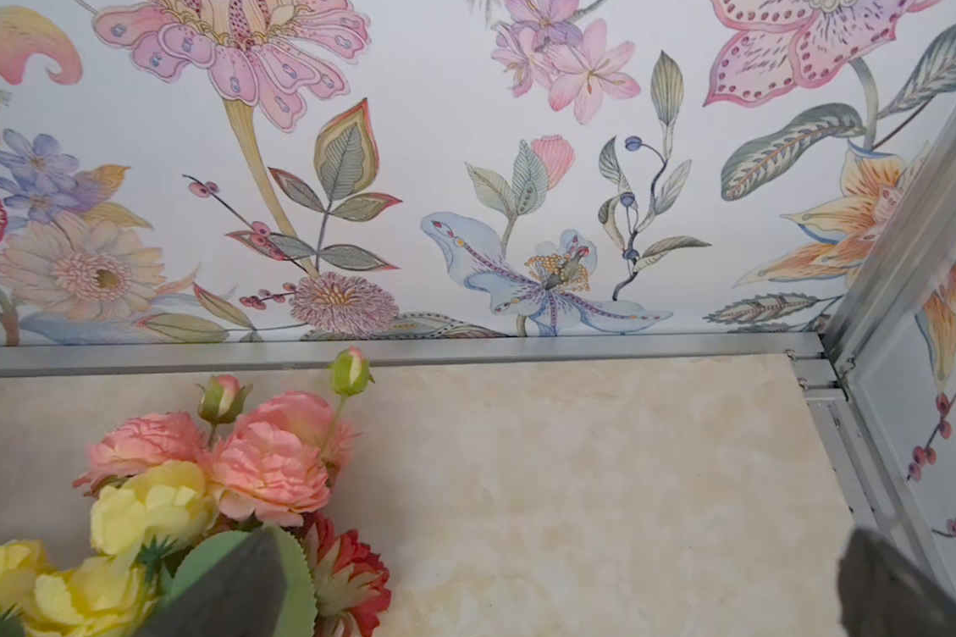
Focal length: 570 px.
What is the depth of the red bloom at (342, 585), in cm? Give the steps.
Real span ≈ 4.1 cm
Edge pixels: (314, 587), (386, 582)
Span in pixels = sqrt((386 - 314)^2 + (587 - 582)^2) = 72 px
Depth = focal length * real span / span in pixels = 570 * 4.1 / 72 = 32.5 cm
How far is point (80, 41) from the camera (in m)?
0.325
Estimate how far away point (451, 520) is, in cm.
40.9
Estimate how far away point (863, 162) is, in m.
0.430
